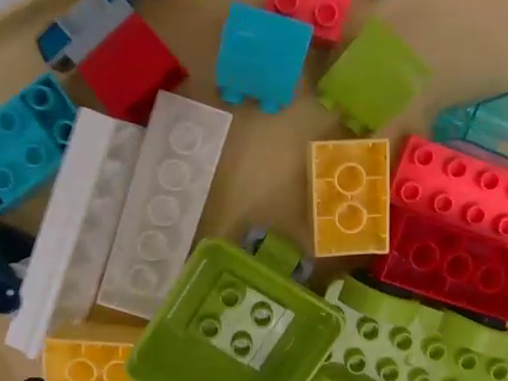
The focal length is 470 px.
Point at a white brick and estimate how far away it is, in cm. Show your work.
Pixel: (166, 206)
Edge pixels: (130, 313), (195, 102)
Apparent size = √((195 − 130)² + (313 − 102)²) = 221 px
True size ≈ 9.8 cm
Distance = focal length × true size ÷ apparent size = 470 × 9.8 ÷ 221 = 20.8 cm
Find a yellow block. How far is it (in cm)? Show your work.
Pixel: (350, 197)
Edge pixels: (347, 140), (354, 255)
Apparent size = √((354 − 347)² + (255 − 140)²) = 115 px
True size ≈ 4.8 cm
Distance = focal length × true size ÷ apparent size = 470 × 4.8 ÷ 115 = 19.6 cm
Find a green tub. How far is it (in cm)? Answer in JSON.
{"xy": [185, 360], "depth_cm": 18.4}
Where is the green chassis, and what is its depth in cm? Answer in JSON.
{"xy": [411, 364], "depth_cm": 20.8}
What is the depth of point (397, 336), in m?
0.204
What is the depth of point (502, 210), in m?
0.206
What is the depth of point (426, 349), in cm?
20.8
